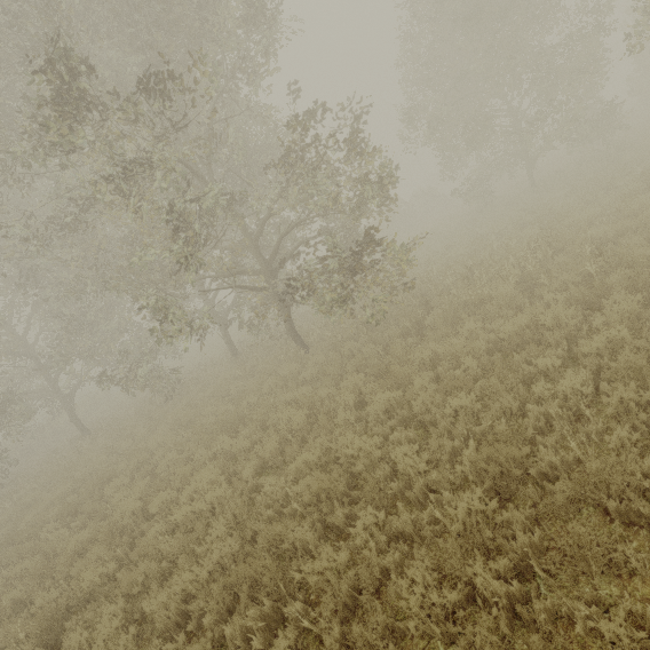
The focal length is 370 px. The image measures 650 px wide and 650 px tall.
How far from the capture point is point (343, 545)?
4.76 meters

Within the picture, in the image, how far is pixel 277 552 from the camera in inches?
194

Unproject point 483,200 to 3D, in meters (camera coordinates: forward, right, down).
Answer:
(20.58, 8.92, -6.94)

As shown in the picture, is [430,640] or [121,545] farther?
[121,545]

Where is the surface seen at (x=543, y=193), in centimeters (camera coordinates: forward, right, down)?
(1820, 1088, -650)

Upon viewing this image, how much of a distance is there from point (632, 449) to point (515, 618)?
2169 mm

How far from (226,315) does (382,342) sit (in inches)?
406

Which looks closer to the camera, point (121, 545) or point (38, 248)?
point (121, 545)

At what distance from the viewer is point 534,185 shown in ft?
64.9

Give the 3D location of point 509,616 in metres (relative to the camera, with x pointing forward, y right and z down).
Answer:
(3.16, 1.64, 2.59)

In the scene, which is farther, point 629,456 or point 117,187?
point 117,187

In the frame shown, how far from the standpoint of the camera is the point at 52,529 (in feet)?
33.2

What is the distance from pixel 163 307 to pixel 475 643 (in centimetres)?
824

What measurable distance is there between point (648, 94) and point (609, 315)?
92.9 ft

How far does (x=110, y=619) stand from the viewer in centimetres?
540

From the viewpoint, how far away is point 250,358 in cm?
1729

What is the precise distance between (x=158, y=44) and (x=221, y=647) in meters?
12.5

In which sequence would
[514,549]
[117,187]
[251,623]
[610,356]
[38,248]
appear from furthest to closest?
[38,248]
[117,187]
[610,356]
[251,623]
[514,549]

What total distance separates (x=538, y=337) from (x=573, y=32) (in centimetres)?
1514

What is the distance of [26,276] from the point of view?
13.2 metres

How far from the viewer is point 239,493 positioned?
23.3ft

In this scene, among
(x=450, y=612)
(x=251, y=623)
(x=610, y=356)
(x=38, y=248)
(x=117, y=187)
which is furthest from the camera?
(x=38, y=248)

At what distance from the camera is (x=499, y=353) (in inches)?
276
